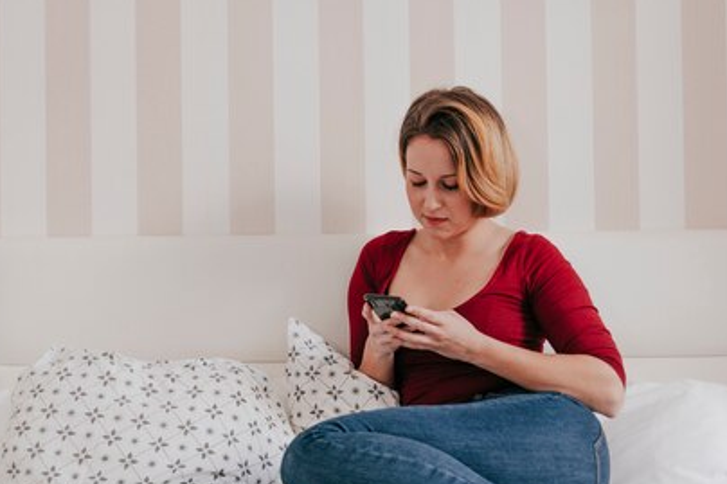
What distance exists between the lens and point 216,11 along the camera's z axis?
2.26 metres

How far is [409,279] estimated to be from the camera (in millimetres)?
1950

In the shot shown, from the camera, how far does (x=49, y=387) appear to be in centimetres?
183

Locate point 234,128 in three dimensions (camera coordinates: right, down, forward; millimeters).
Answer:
(-306, -269, 2259)

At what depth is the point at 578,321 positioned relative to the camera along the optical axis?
1.73m

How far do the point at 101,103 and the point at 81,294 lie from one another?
1.51ft

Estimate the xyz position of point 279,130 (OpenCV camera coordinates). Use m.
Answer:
(-0.20, -0.26, 2.26)

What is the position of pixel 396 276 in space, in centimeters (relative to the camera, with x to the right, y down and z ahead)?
(7, 7, 198)

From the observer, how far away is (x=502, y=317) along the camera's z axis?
1796 millimetres

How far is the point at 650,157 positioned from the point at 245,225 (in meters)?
0.98

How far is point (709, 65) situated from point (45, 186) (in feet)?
5.28

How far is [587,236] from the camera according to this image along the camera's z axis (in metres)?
2.19

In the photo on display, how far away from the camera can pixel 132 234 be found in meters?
2.24

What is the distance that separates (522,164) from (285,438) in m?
0.89

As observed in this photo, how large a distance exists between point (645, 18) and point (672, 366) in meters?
0.83

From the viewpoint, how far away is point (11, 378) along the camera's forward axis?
2.12 metres

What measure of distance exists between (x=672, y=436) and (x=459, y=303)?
47cm

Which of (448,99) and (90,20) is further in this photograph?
(90,20)

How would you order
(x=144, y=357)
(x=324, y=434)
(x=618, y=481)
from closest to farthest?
1. (x=324, y=434)
2. (x=618, y=481)
3. (x=144, y=357)

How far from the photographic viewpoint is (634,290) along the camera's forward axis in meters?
2.16

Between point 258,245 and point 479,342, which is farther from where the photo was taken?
point 258,245

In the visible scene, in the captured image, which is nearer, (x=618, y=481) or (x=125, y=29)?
(x=618, y=481)

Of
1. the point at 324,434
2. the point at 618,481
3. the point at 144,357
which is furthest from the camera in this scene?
the point at 144,357
